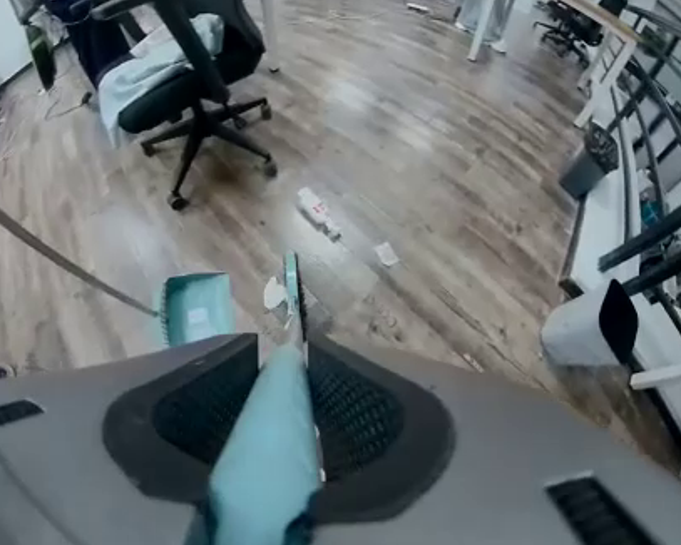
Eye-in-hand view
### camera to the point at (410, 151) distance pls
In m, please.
around 0.936 metres

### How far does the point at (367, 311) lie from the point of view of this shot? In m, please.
around 0.790 metres

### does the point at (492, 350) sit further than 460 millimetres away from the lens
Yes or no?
yes

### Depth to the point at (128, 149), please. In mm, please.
around 991 millimetres

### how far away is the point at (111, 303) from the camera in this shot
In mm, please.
around 782 millimetres

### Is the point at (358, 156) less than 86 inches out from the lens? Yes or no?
yes

